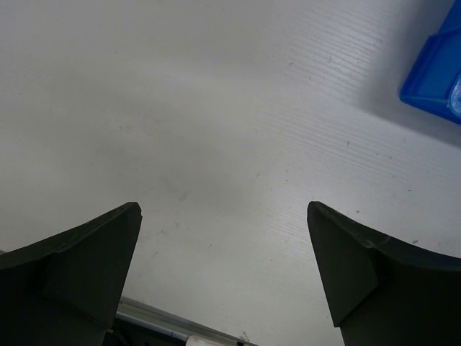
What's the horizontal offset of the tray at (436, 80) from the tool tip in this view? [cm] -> 15.6 cm to the right to line up with the tray at (436, 80).
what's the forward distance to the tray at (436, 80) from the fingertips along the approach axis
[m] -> It's 0.102 m.
